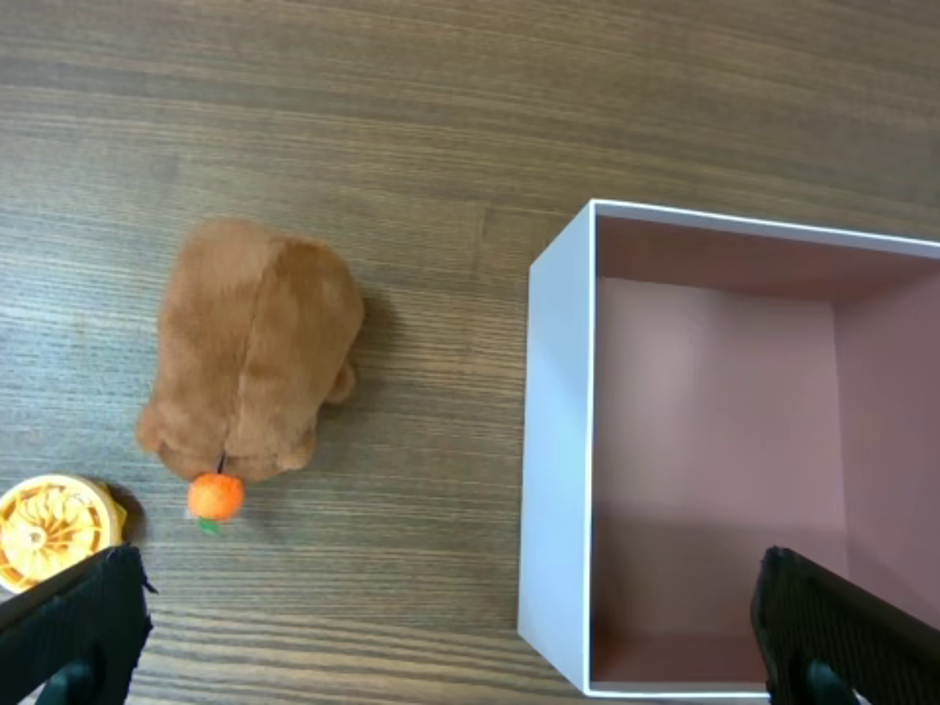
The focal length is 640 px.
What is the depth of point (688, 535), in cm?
33.5
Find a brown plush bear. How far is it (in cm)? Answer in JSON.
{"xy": [263, 310], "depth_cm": 23.4}
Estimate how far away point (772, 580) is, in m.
0.090
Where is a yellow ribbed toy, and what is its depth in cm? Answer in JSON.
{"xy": [53, 519], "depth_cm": 26.4}
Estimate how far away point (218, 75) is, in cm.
34.1
